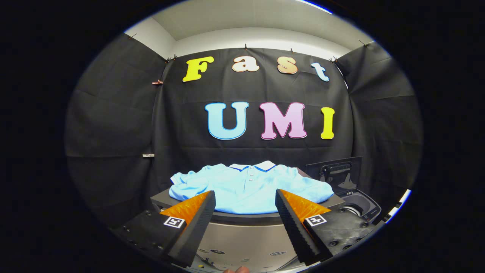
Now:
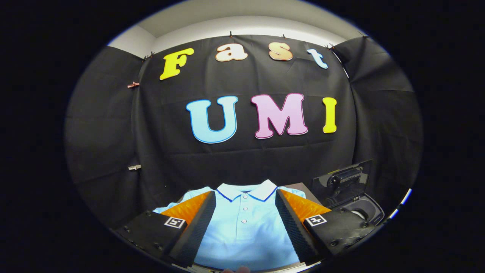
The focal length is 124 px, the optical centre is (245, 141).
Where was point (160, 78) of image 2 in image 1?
[183, 80]
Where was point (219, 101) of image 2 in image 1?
[233, 105]
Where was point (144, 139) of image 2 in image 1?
[161, 131]
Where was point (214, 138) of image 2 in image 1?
[226, 135]
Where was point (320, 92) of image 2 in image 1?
[319, 102]
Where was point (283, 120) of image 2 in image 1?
[285, 124]
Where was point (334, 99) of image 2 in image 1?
[332, 109]
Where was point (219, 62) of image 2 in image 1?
[235, 72]
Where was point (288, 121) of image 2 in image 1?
[289, 126]
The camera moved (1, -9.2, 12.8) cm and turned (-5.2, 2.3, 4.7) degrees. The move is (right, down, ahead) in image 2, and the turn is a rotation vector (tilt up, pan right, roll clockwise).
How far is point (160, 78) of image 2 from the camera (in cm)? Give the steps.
Same point in image 1: (183, 80)
Lens distortion: too large to triangulate
Depth ≈ 66.3 cm
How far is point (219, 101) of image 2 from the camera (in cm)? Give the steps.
Same point in image 1: (233, 105)
Lens distortion: too large to triangulate
Depth ≈ 73.2 cm
